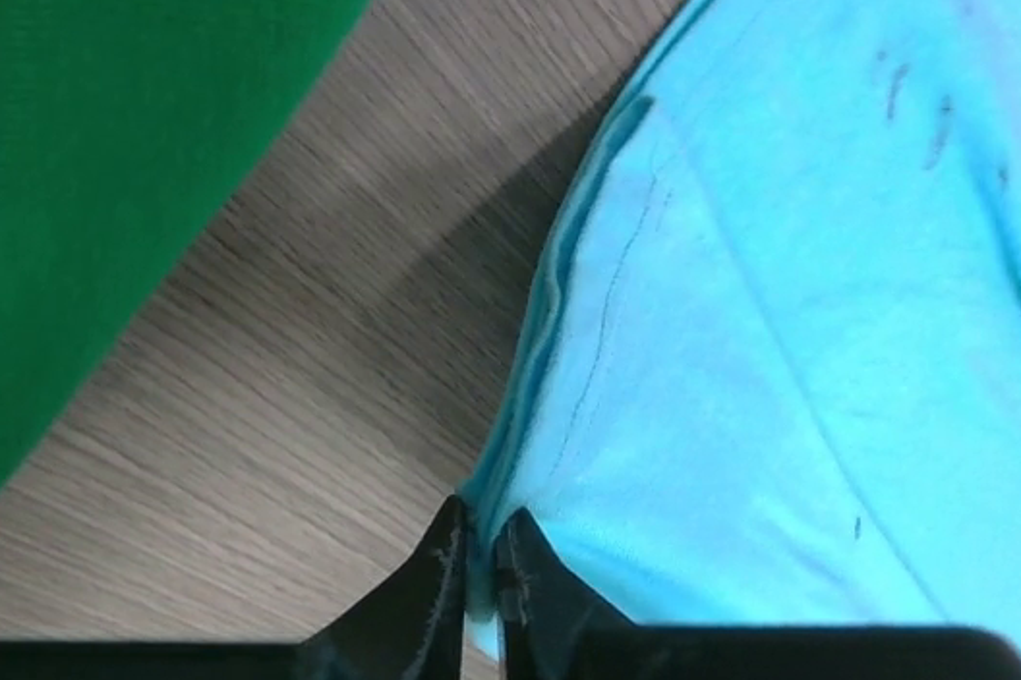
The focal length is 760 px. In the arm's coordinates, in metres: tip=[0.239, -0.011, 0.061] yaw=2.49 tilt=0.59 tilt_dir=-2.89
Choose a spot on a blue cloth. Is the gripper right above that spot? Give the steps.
Blue cloth: at (816, 377)
Where the gripper would land: (409, 416)
Gap right in the picture ≈ 0.130 m
Gap up in the picture ≈ -0.006 m (measured in the arm's xy plane; from this camera angle, the point appears above the landing spot)
Picture right, in the arm's axes = (cos(yaw), sin(yaw)) = (cos(2.49), sin(2.49)) = (-0.795, 0.606)
Picture up, in the arm's axes = (-sin(yaw), cos(yaw)) = (-0.606, -0.795)
Move = gap right · picture right + gap up · picture up = 0.130 · (-0.795, 0.606) + (-0.006) · (-0.606, -0.795) = (-0.100, 0.084) m
New position = tip + move = (0.239, -0.011) + (-0.100, 0.084) = (0.139, 0.073) m
Distance to move = √((-0.100)² + 0.084²) = 0.131 m
Lined up (within 0.02 m)? 0.131 ≥ 0.02, so no
